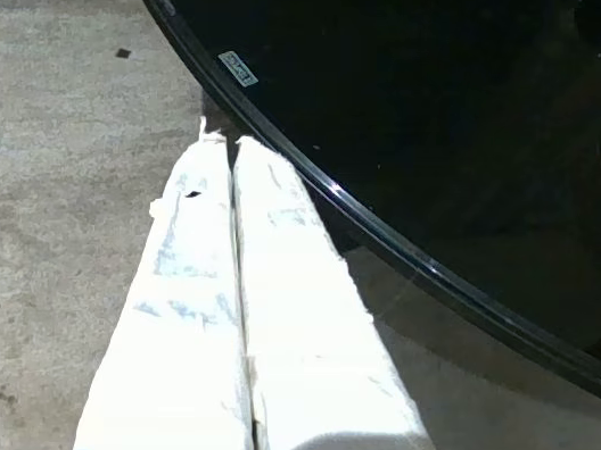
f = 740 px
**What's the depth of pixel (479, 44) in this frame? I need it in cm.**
Around 45.0 centimetres.

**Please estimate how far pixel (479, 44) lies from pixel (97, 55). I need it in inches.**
Looks like 24.4 inches.

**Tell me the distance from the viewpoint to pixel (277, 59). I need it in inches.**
Around 15.9 inches.

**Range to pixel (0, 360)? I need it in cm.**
Its depth is about 69.9 centimetres.

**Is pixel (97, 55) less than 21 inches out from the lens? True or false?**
False.

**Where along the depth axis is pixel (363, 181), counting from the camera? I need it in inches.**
It's about 14.7 inches away.

